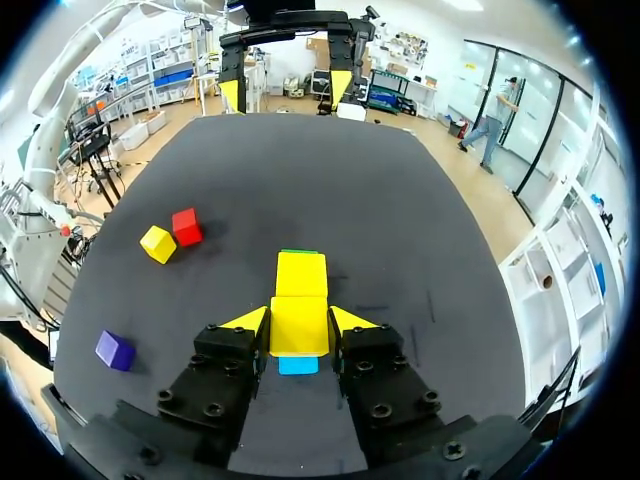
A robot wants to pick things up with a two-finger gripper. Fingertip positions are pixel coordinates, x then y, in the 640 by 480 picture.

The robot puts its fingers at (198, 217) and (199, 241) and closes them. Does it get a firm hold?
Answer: Yes

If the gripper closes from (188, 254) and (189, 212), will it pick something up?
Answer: Yes

